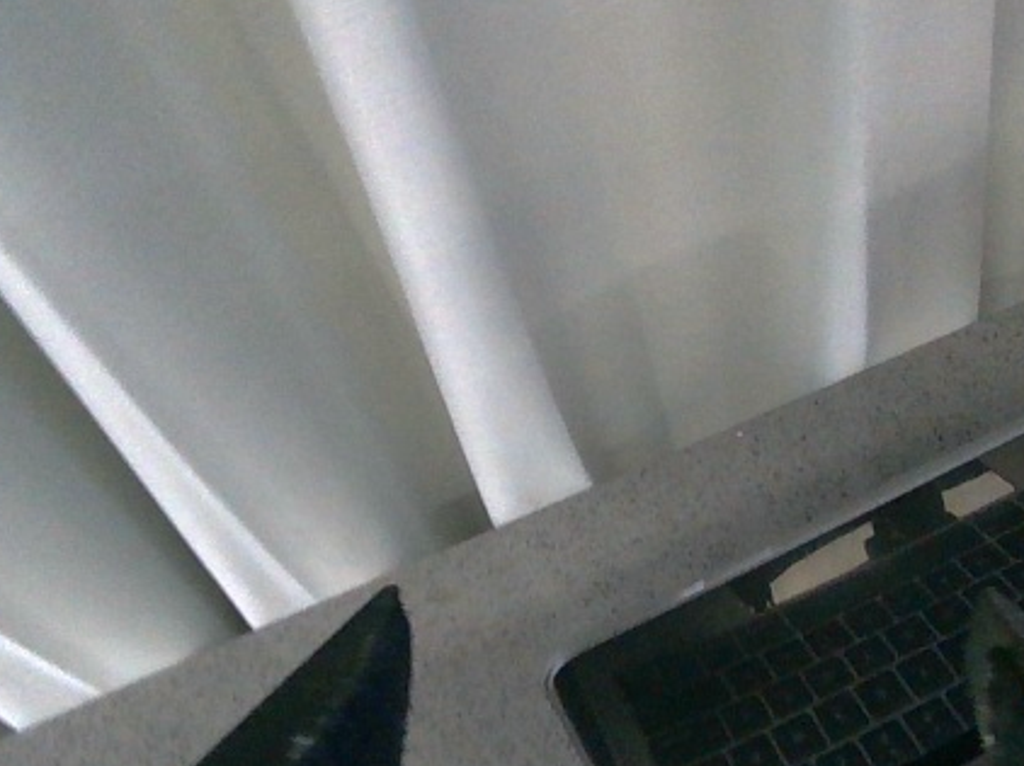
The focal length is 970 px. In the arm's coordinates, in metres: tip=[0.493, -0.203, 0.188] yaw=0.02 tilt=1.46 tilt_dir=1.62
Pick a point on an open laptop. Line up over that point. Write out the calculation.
Open laptop: pixel (901, 723)
Where the gripper would land: below the image
Offset right in the image ~ 0.048 m
Offset up in the image ~ 0.157 m
Image right, in the arm's axes = (cos(yaw), sin(yaw)) = (cos(0.02), sin(0.02)) = (1.000, 0.020)
Image up, in the arm's axes = (-sin(yaw), cos(yaw)) = (-0.020, 1.000)
Move = offset right * image right + offset up * image up = 0.048 * (1.000, 0.020) + 0.157 * (-0.020, 1.000) = (0.045, 0.158) m
Goal = tip + move = (0.493, -0.203) + (0.045, 0.158) = (0.538, -0.045) m
Distance to move = sqrt(0.045**2 + 0.158**2) = 0.164 m
Lined up already (within 0.02 m)? 0.164 >= 0.02, so no
